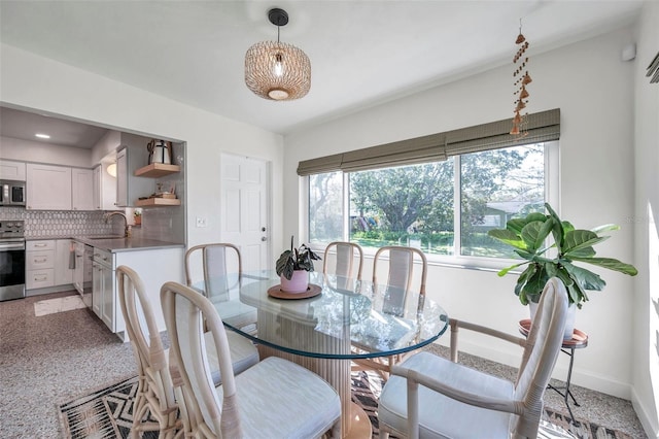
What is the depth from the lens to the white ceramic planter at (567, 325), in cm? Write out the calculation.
Edge pixels: (529, 318), (575, 318)
Real size parallel to the image plane ≈ 28.1 cm
Apparent size = 575 − 529 = 46 px
Focal length ≈ 270 px
Distance = focal length × real size ÷ apparent size = 270 × 28.1 ÷ 46 = 164.9 cm
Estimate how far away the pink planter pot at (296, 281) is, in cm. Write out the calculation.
Edge pixels: (280, 281), (309, 281)
Real size parallel to the image plane ≈ 19.0 cm
Apparent size = 309 − 280 = 29 px
Distance = focal length × real size ÷ apparent size = 270 × 19.0 ÷ 29 = 176.9 cm
